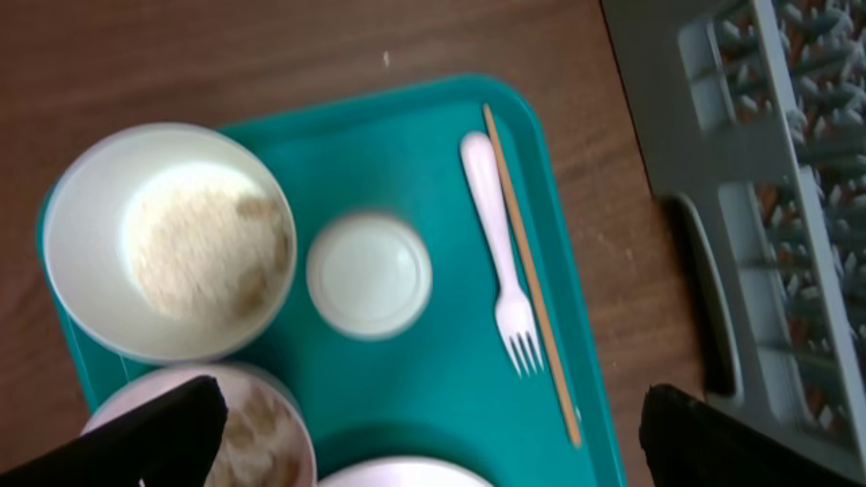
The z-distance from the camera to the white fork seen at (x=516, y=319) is 29.6cm.
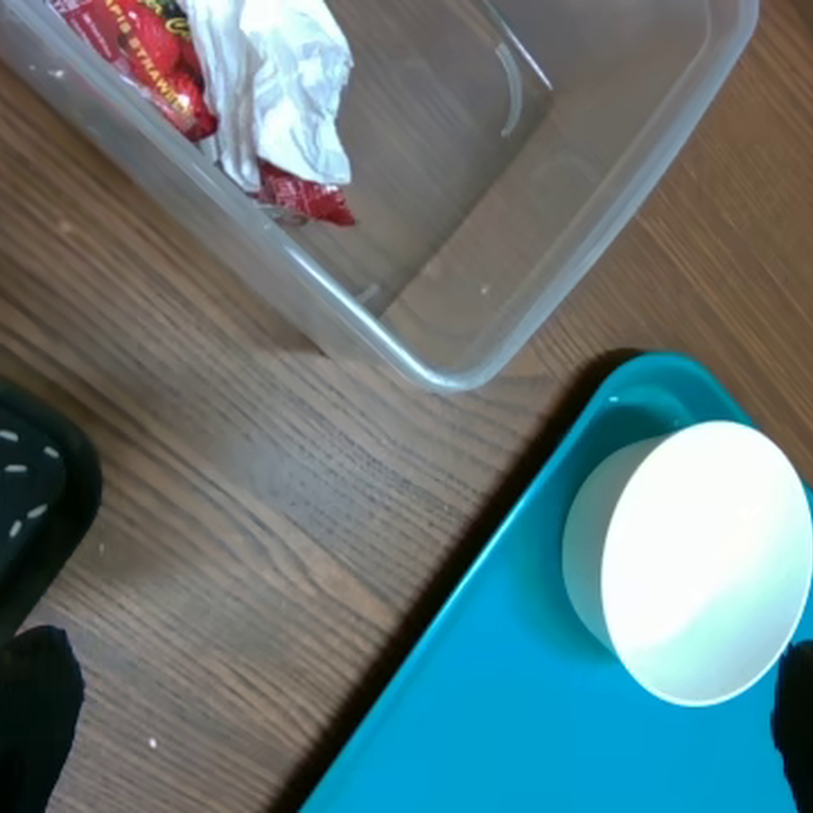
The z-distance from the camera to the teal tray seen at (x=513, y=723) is 32.5cm.
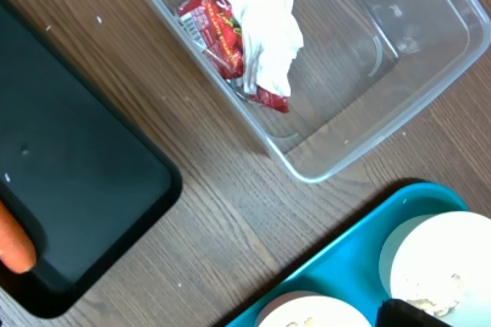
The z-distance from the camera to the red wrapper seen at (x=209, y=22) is 34.9cm.
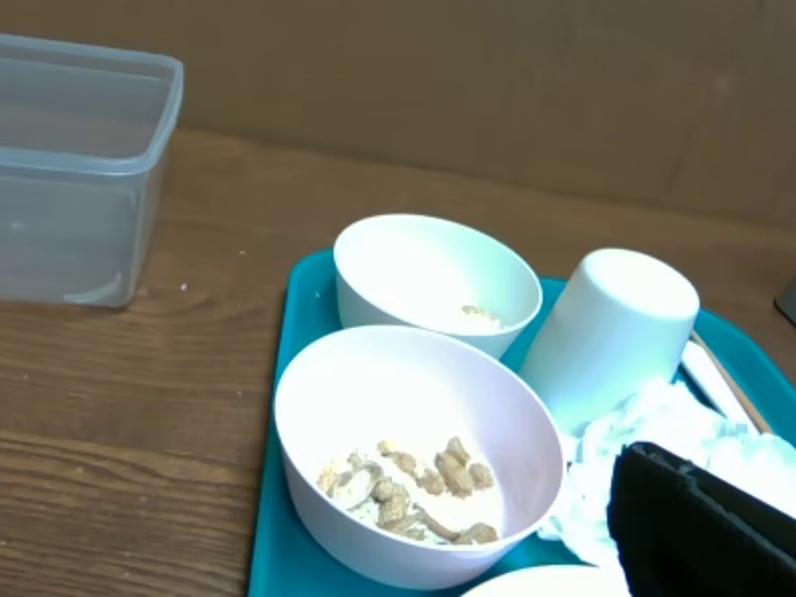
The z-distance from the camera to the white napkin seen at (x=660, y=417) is 30.4cm.
